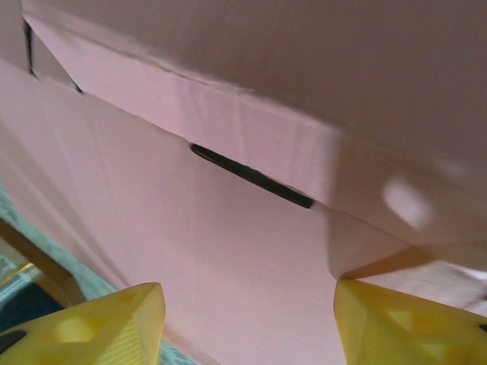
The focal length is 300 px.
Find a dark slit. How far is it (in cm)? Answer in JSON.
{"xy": [251, 176], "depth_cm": 8.5}
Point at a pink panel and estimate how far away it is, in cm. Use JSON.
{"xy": [251, 252], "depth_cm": 10.6}
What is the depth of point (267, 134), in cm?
6.9
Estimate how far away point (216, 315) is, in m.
0.165
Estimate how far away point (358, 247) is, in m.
0.078
